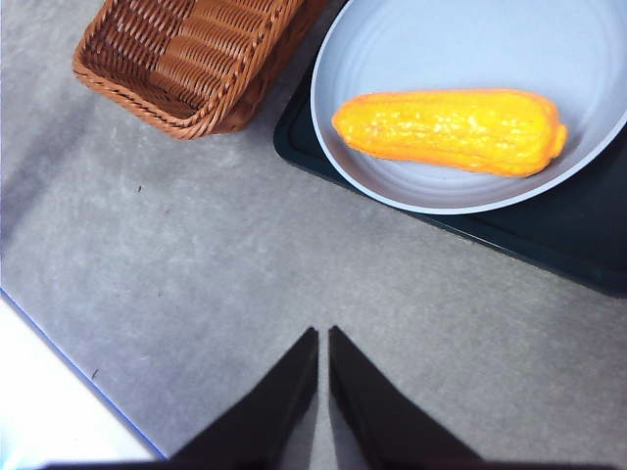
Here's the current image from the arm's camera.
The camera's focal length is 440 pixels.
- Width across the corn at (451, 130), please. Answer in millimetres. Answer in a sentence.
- Measured across, the corn at (451, 130) comes to 42 mm.
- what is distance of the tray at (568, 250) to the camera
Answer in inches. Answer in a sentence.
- From the lens, the tray at (568, 250) is about 9.5 in away.
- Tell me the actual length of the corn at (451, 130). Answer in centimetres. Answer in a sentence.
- The span of the corn at (451, 130) along its longest direction is 13.1 cm.
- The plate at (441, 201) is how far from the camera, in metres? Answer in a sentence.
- Looking through the camera, the plate at (441, 201) is about 0.263 m away.
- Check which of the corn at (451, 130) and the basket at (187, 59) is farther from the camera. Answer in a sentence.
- Comparing how far the corn at (451, 130) and the basket at (187, 59) are from the camera, the farther is the basket.
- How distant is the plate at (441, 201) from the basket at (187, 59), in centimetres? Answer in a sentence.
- The basket at (187, 59) and the plate at (441, 201) are 27.6 cm apart.
